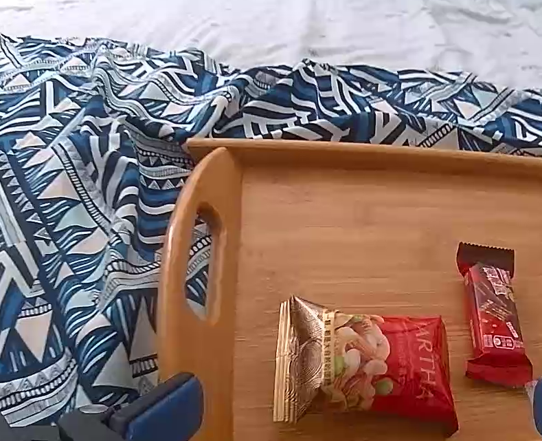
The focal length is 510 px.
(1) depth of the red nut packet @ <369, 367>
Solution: ~20.0 cm.
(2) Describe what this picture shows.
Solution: A red and gold snack packet and a dark red wrapped bar lie on a wooden tray, which rests on a blue and white patterned cloth, with parts of a gripper at the bottom edge.
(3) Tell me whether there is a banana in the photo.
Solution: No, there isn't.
